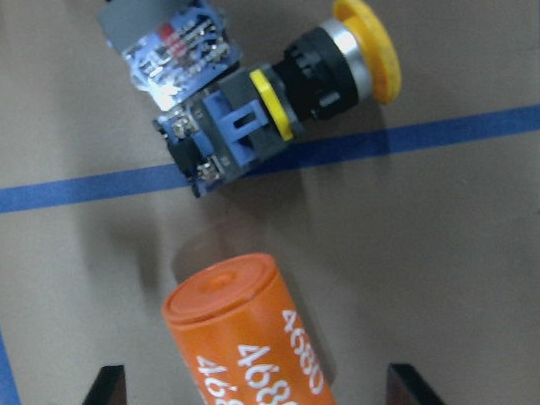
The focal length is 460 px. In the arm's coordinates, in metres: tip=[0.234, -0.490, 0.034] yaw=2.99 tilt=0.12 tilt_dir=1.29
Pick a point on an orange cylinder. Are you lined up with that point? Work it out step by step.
Orange cylinder: pixel (233, 319)
Where the gripper would land: (258, 373)
Offset right in the picture ≈ -0.009 m
Offset up in the picture ≈ 0.024 m
Picture right, in the arm's axes = (cos(yaw), sin(yaw)) = (cos(2.99), sin(2.99)) = (-0.989, 0.151)
Picture up, in the arm's axes = (-sin(yaw), cos(yaw)) = (-0.151, -0.989)
Move = offset right × picture right + offset up × picture up = -0.009 × (-0.989, 0.151) + 0.024 × (-0.151, -0.989) = (0.005, -0.025) m
Goal = tip + move = (0.234, -0.490) + (0.005, -0.025) = (0.239, -0.515) m
Length of the move = √(0.005² + (-0.025)²) = 0.025 m
Lined up (within 0.02 m)? 0.025 ≥ 0.02, so no
